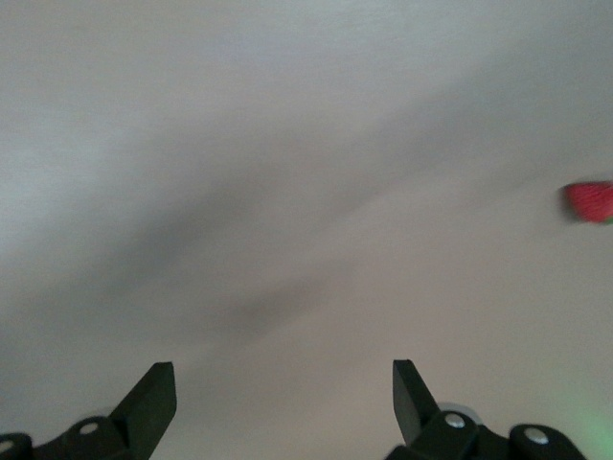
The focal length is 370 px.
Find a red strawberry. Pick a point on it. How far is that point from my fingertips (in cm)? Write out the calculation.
Where the fingertips would meet: pixel (284, 366), depth ≈ 16.4 cm
Red strawberry: pixel (590, 198), depth ≈ 26.6 cm
Ahead = object depth − fingertip depth = 26.6 − 16.4 = 10.2 cm
Right of the fingertips ≈ 21.5 cm
Down from the fingertips ≈ -8.3 cm
Total distance = √(ahead² + right² + down²) = √(10.2² + 21.5² + (-8.3)²) = 25.2 cm
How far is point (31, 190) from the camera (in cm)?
24.7
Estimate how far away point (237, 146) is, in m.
0.245
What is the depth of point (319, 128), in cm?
24.4
